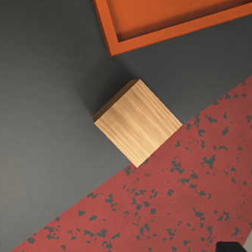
### Next, the distance between point (13, 24) and the block at (136, 121). Measure in centimeters. Leave out the unit.
12.0

### the depth at the block at (136, 121)? Measure in centimeters. Leave out the unit.
22.9

### What is the distance between the camera and point (45, 21)? Measure in centimeters. Leave out the unit.
25.3

